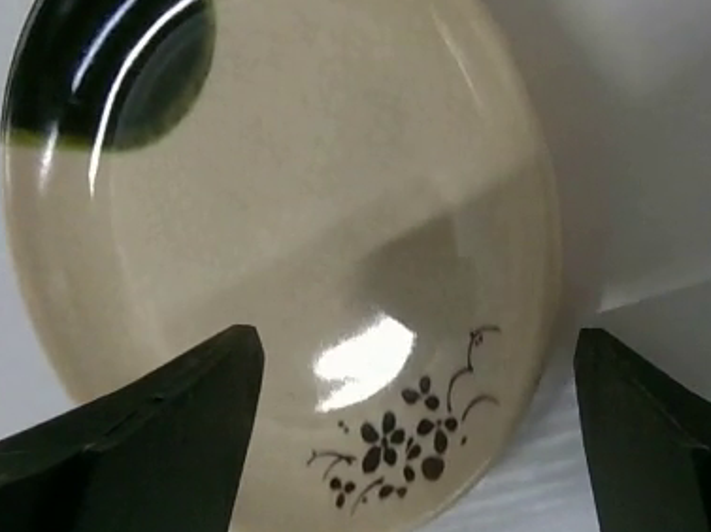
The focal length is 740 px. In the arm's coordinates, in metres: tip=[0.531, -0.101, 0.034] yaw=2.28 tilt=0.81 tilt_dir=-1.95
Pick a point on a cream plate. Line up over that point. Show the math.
Cream plate: at (270, 129)
Going straight down, the gripper lands at: (444, 330)
Offset right in the picture ≈ -0.044 m
Offset up in the picture ≈ 0.043 m
Picture right, in the arm's axes = (cos(yaw), sin(yaw)) = (cos(2.28), sin(2.28)) = (-0.651, 0.759)
Picture up, in the arm's axes = (-sin(yaw), cos(yaw)) = (-0.759, -0.651)
Move = offset right · picture right + offset up · picture up = -0.044 · (-0.651, 0.759) + 0.043 · (-0.759, -0.651) = (-0.004, -0.061) m
Target = tip + move = (0.531, -0.101) + (-0.004, -0.061) = (0.527, -0.162) m
Distance to move = √((-0.004)² + (-0.061)²) = 0.061 m
Lined up before moving (within 0.02 m)? 0.061 ≥ 0.02, so no
